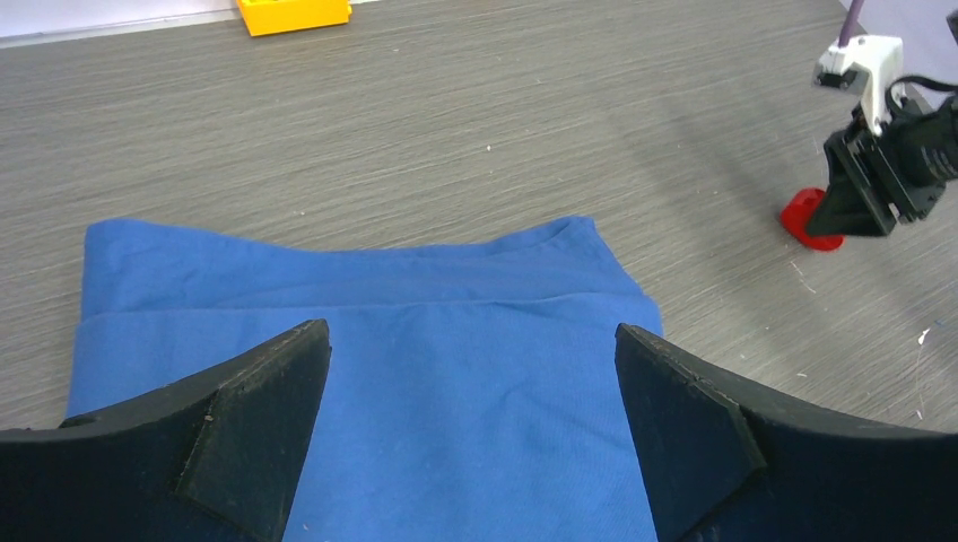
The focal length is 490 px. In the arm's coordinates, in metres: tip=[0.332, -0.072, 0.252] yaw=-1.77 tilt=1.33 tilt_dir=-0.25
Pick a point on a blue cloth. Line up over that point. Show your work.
Blue cloth: at (470, 448)
Going straight down, the gripper lands at: (424, 419)
Error right in the picture ≈ 0.030 m
Error up in the picture ≈ -0.015 m
Picture right, in the arm's axes = (cos(yaw), sin(yaw)) = (cos(-1.77), sin(-1.77)) = (-0.198, -0.980)
Picture up, in the arm's axes = (-sin(yaw), cos(yaw)) = (0.980, -0.198)
Move = error right · picture right + error up · picture up = 0.030 · (-0.198, -0.980) + (-0.015) · (0.980, -0.198) = (-0.021, -0.026) m
New position = tip + move = (0.332, -0.072) + (-0.021, -0.026) = (0.311, -0.098) m
Distance to move = √((-0.021)² + (-0.026)²) = 0.033 m
Lined up already (within 0.02 m)? 0.033 ≥ 0.02, so no
